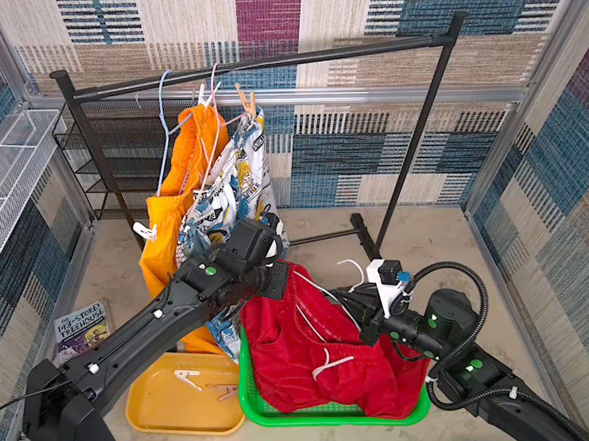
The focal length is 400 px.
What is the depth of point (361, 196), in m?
1.244
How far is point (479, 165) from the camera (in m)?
1.159
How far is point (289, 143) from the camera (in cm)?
109.4
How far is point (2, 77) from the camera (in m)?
0.886
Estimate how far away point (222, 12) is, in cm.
82.0
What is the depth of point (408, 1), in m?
0.814
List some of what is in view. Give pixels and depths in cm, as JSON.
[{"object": "black wire shoe shelf", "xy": [123, 128], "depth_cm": 104.3}, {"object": "blue wire hanger", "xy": [168, 132], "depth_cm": 65.4}, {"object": "black clothes rack", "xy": [76, 90], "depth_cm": 58.7}]
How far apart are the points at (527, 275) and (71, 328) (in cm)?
113.9
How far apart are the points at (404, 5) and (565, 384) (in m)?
0.896
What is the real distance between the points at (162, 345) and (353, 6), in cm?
76.2
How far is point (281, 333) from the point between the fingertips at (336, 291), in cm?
15.5
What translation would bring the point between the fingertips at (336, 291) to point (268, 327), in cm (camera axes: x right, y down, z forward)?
-12.2, 8.0, 7.9
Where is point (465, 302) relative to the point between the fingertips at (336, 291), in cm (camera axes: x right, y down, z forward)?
15.8, -0.1, -15.3
